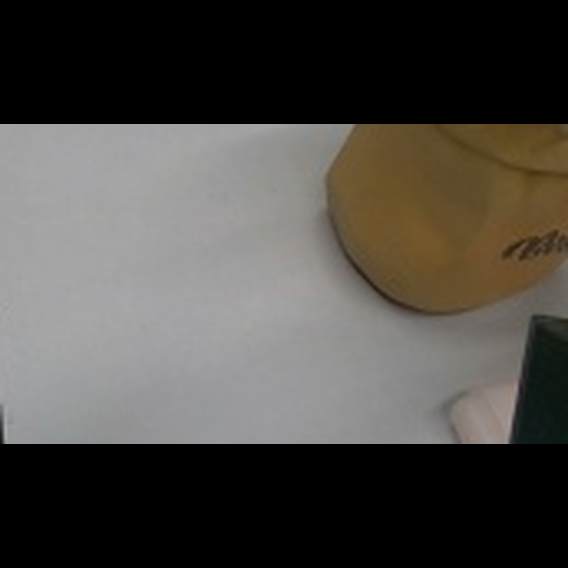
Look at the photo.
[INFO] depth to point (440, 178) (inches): 7.9
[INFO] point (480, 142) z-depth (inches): 7.4
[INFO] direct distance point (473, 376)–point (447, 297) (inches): 1.0
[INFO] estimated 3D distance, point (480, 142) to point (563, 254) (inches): 2.3
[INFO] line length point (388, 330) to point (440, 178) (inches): 2.0
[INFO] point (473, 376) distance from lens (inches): 8.8
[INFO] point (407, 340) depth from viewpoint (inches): 8.9
